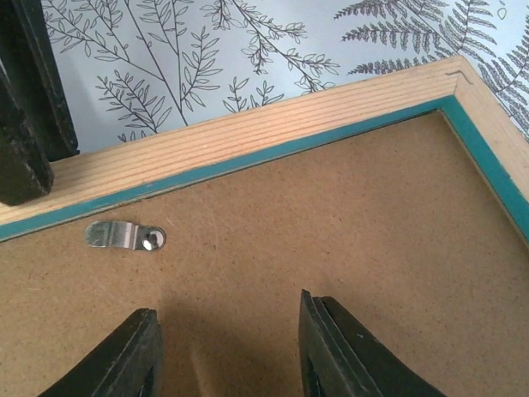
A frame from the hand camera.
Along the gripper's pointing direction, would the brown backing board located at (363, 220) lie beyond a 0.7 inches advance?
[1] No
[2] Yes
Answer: [2]
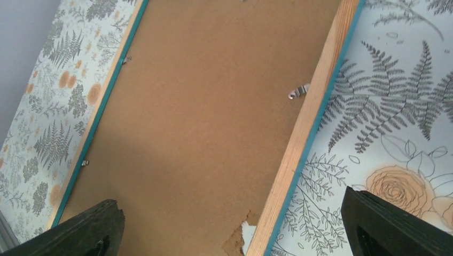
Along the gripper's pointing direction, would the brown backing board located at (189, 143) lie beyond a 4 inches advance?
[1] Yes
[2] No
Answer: [1]
